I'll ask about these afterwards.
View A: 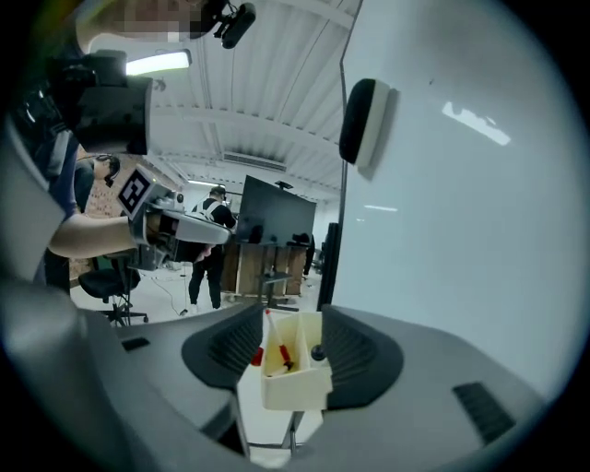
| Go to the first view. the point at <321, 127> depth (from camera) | 1.9 metres. |
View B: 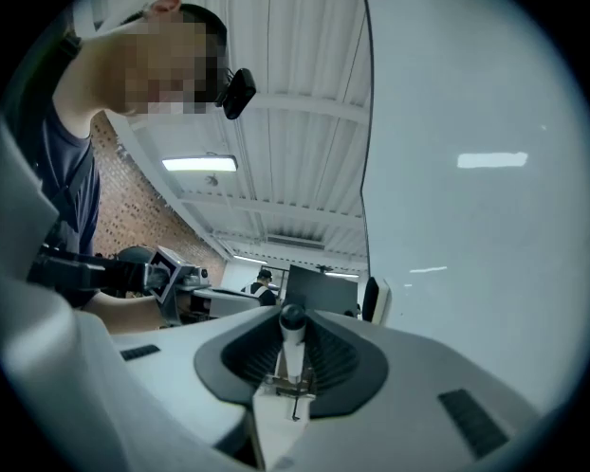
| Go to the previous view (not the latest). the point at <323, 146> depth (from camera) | 2.2 metres. |
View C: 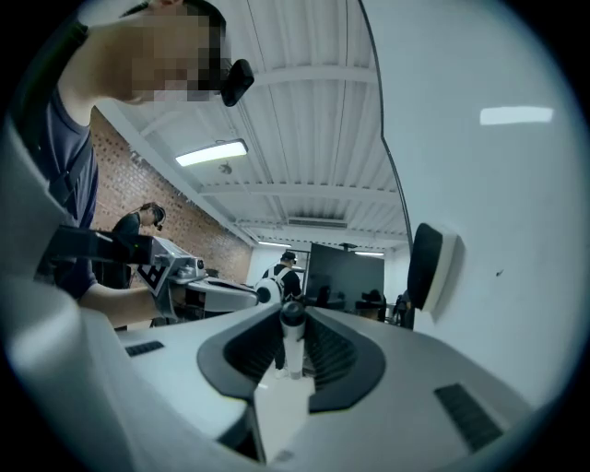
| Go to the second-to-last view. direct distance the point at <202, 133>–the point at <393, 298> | 2.4 metres. |
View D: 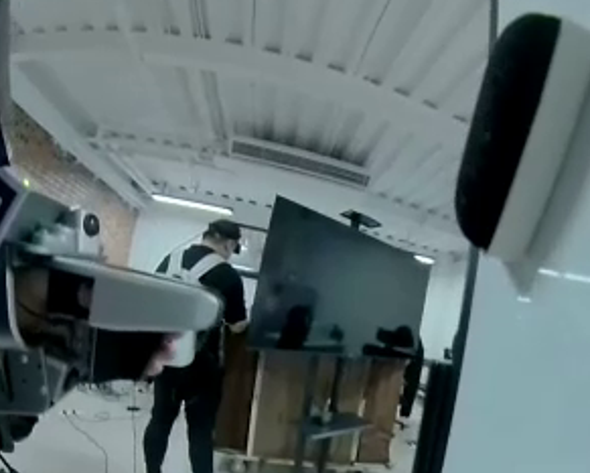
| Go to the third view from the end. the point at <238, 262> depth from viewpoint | 4.7 metres. |
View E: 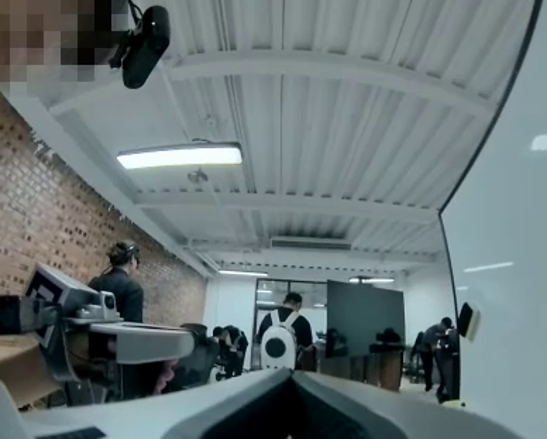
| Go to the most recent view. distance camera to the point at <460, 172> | 2.0 metres. |
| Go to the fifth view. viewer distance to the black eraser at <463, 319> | 0.5 metres. |
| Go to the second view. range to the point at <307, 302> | 1.6 metres. |
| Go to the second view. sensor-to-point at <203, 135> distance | 1.5 metres. |
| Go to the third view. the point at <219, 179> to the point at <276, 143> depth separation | 0.8 metres. |
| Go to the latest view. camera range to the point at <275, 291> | 4.7 metres. |
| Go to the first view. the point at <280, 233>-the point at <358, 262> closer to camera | The point at <358, 262>. |
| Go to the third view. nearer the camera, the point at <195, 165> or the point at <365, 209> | The point at <195, 165>. |
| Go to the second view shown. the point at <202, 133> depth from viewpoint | 1.5 metres. |
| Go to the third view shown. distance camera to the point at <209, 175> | 2.5 metres. |
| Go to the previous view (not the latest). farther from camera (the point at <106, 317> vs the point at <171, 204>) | The point at <171, 204>. |
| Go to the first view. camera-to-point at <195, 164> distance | 2.9 metres. |
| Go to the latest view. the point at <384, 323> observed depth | 2.0 metres. |
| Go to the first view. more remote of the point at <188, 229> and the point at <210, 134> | The point at <210, 134>. |
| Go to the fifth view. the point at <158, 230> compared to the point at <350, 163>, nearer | The point at <350, 163>. |
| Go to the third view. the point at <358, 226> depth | 3.7 metres. |
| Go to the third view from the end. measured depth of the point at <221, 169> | 1.8 metres. |
